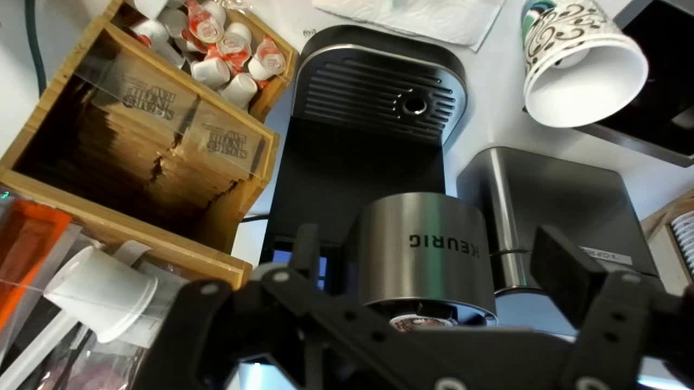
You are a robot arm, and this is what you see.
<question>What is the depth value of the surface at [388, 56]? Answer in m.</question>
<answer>0.413m</answer>
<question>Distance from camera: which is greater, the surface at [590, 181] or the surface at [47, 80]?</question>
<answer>the surface at [590, 181]</answer>
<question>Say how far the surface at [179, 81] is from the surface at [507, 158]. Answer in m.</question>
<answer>0.429m</answer>
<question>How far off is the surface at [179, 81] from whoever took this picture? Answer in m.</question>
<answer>0.326m</answer>
